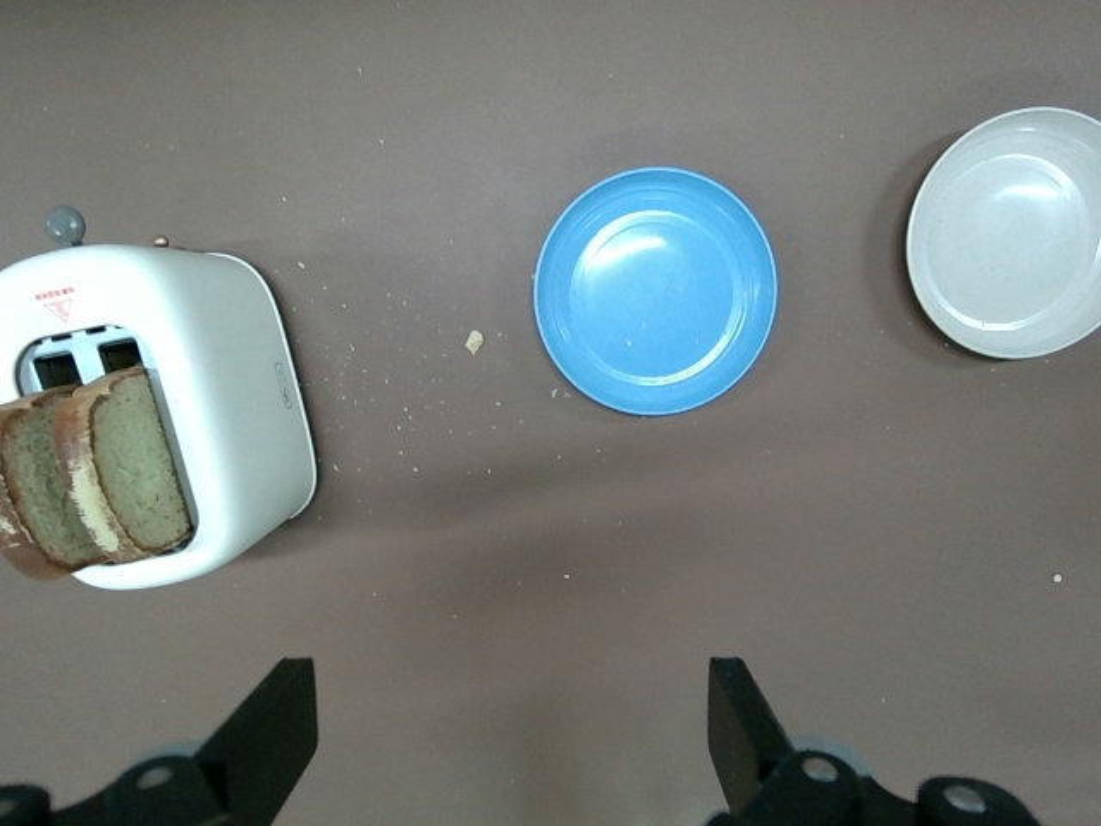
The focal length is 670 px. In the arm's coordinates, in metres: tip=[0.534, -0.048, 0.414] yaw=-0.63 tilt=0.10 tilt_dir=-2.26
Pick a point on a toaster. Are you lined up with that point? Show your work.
Toaster: at (90, 310)
Spot straight below the gripper: (547, 399)
Error right in the image: about -0.276 m
Error up in the image: about 0.086 m
Image right, in the arm's axes = (cos(yaw), sin(yaw)) = (cos(-0.63), sin(-0.63)) = (0.808, -0.589)
Image up, in the arm's axes = (-sin(yaw), cos(yaw)) = (0.589, 0.808)
Move = error right * image right + error up * image up = -0.276 * (0.808, -0.589) + 0.086 * (0.589, 0.808) = (-0.172, 0.232) m
Goal = tip + move = (0.534, -0.048) + (-0.172, 0.232) = (0.362, 0.184) m
Length of the move = sqrt((-0.172)^2 + 0.232^2) = 0.289 m
Lined up (within 0.02 m)? 0.289 >= 0.02, so no
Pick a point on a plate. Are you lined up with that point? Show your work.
Plate: at (656, 274)
Spot straight below the gripper: (547, 399)
Error right in the image: about 0.092 m
Error up in the image: about 0.104 m
Image right, in the arm's axes = (cos(yaw), sin(yaw)) = (cos(-0.63), sin(-0.63)) = (0.808, -0.589)
Image up, in the arm's axes = (-sin(yaw), cos(yaw)) = (0.589, 0.808)
Move = error right * image right + error up * image up = 0.092 * (0.808, -0.589) + 0.104 * (0.589, 0.808) = (0.136, 0.030) m
Goal = tip + move = (0.534, -0.048) + (0.136, 0.030) = (0.670, -0.018) m
Length of the move = sqrt(0.136^2 + 0.030^2) = 0.139 m
Lined up (within 0.02 m)? 0.139 >= 0.02, so no
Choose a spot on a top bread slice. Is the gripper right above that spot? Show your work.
Top bread slice: at (116, 465)
Spot straight below the gripper: (547, 399)
Error right in the image: about -0.235 m
Error up in the image: about 0.002 m
Image right, in the arm's axes = (cos(yaw), sin(yaw)) = (cos(-0.63), sin(-0.63)) = (0.808, -0.589)
Image up, in the arm's axes = (-sin(yaw), cos(yaw)) = (0.589, 0.808)
Move = error right * image right + error up * image up = -0.235 * (0.808, -0.589) + 0.002 * (0.589, 0.808) = (-0.189, 0.140) m
Goal = tip + move = (0.534, -0.048) + (-0.189, 0.140) = (0.345, 0.092) m
Length of the move = sqrt((-0.189)^2 + 0.140^2) = 0.235 m
Lined up (within 0.02 m)? 0.235 >= 0.02, so no
